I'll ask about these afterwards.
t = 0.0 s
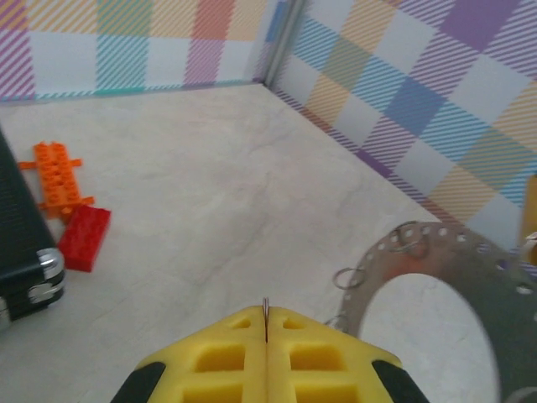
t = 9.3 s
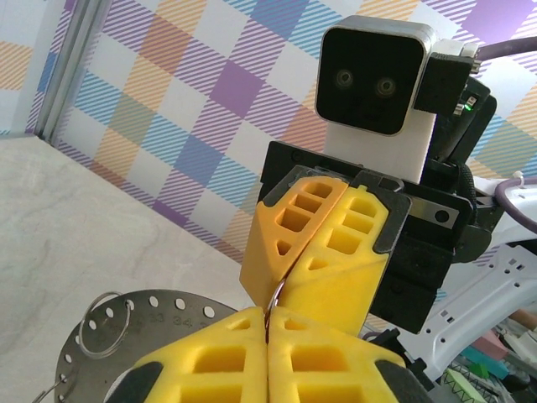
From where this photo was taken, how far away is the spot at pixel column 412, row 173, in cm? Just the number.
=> 16
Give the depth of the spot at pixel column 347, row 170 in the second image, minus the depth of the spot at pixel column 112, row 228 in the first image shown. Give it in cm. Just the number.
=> -19
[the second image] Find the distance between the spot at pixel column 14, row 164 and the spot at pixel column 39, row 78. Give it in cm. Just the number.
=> 22
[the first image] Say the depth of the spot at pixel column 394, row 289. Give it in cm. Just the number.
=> 43
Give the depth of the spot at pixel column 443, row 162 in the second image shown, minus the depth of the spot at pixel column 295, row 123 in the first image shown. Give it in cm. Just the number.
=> -46
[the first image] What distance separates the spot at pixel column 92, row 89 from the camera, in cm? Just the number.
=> 53
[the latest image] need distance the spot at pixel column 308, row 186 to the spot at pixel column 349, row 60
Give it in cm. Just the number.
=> 5
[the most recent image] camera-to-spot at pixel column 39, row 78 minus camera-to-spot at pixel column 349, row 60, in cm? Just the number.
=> 54
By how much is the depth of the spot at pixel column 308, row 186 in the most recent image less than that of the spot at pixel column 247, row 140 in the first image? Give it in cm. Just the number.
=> 43
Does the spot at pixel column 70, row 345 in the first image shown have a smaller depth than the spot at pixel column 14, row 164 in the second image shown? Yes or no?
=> yes
